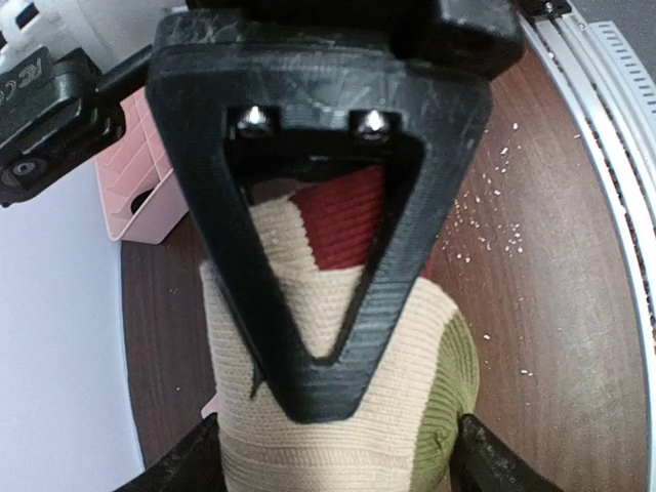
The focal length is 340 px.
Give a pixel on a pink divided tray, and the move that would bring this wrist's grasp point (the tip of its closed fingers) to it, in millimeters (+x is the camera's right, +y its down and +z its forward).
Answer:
(138, 174), offset (-333, -190, 409)

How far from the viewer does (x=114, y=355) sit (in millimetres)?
499

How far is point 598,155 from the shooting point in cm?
27.6

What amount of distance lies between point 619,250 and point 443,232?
0.604 ft

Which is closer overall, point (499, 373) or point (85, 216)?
point (499, 373)

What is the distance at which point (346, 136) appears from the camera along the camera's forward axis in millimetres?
60

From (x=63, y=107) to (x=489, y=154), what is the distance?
0.353 metres

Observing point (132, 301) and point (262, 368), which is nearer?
point (262, 368)

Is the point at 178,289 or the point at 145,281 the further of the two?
the point at 145,281

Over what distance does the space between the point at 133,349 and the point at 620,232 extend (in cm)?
67.7

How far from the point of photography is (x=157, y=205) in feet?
1.398

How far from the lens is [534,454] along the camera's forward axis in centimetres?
25.8

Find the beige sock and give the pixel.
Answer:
[436, 338]

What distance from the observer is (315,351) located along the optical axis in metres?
0.069

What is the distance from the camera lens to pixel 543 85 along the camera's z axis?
0.308 meters

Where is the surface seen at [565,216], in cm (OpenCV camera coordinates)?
(22.2, -3.9, 28.5)

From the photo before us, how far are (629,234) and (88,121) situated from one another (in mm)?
397

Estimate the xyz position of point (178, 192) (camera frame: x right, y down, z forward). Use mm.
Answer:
(-216, -88, 432)

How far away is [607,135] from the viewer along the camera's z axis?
27.2cm
